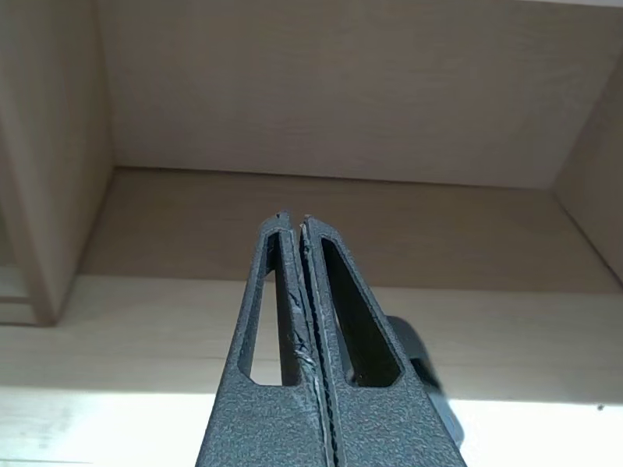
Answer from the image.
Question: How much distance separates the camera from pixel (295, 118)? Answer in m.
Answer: about 1.227 metres

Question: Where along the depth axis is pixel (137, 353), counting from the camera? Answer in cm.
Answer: about 85.6 centimetres

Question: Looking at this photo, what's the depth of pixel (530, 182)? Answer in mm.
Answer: about 1404 millimetres

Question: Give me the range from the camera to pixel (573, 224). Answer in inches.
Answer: about 51.8 inches

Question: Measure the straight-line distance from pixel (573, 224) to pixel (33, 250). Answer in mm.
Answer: about 1218 millimetres

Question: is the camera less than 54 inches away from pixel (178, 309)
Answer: yes

